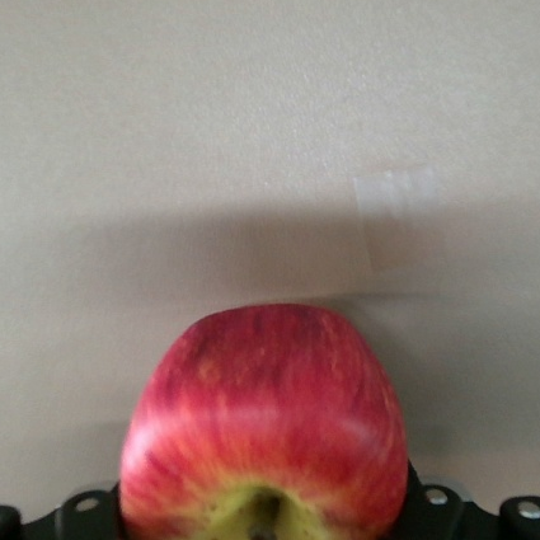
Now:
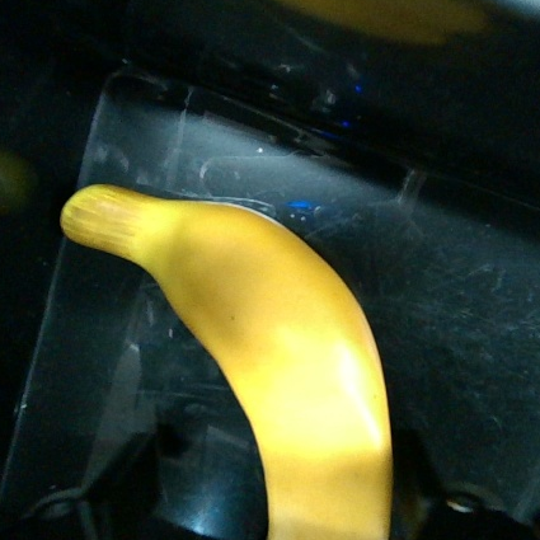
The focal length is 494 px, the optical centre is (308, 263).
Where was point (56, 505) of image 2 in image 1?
on the gripper
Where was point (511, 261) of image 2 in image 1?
out of view
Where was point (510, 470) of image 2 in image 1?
out of view
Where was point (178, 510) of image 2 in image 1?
out of view
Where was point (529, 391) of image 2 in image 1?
out of view
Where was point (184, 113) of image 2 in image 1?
out of view
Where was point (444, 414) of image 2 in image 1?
out of view
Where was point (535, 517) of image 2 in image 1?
on the gripper
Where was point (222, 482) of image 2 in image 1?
out of view
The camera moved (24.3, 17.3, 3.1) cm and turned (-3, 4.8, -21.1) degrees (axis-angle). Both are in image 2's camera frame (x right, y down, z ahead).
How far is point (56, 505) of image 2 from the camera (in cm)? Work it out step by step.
In image 1: it moves with the camera, so can't triangulate
Depth by eye ≈ 10.9 cm
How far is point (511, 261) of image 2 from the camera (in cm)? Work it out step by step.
In image 1: out of view, so can't triangulate
Depth by eye ≈ 14.4 cm
